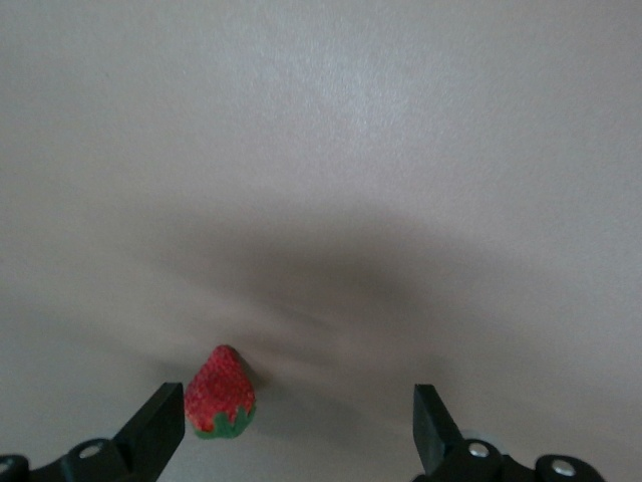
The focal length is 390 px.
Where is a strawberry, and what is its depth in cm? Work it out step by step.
Pixel: (220, 394)
Opposite edges: (196, 434), (246, 367)
Apparent size = sqrt((246 - 196)^2 + (434 - 367)^2) = 84 px
True size ≈ 3.5 cm
Distance = focal length * true size / apparent size = 390 * 3.5 / 84 = 16.2 cm
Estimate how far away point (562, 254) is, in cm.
16.9
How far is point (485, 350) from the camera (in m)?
0.179
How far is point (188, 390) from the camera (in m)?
0.172
